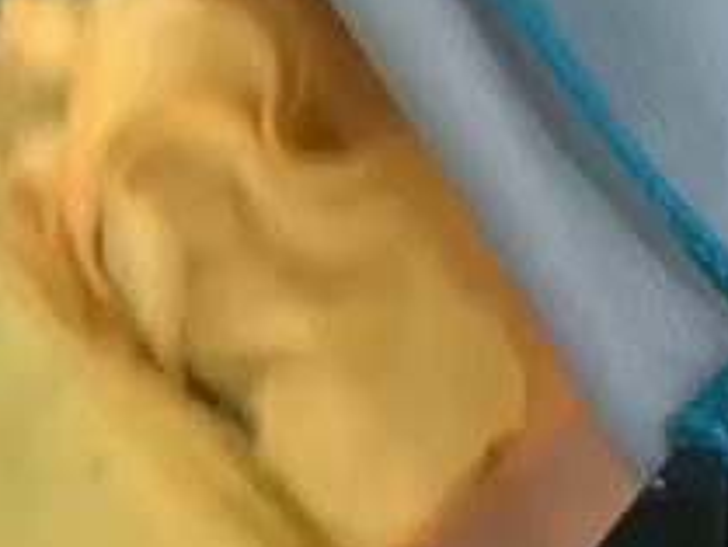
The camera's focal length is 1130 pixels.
Measured from the camera, pixel (x=562, y=482) sits behind pixel (x=332, y=332) by 1.4 in.
Pixel (x=161, y=40) and pixel (x=332, y=332) are 2.4 in apart.
Pixel (x=238, y=325) and pixel (x=332, y=120) sit about 1.8 in from each other.
The camera's distance to pixel (x=193, y=29) comes out to 8.5 in.
The 3D distance between pixel (x=92, y=283) and pixel (x=193, y=29) comes to 2.3 in.
From the viewpoint of this photo, pixel (x=161, y=40) is 8.6 in away.
Relative to the camera, pixel (x=92, y=283) sits at a depth of 9.6 in.
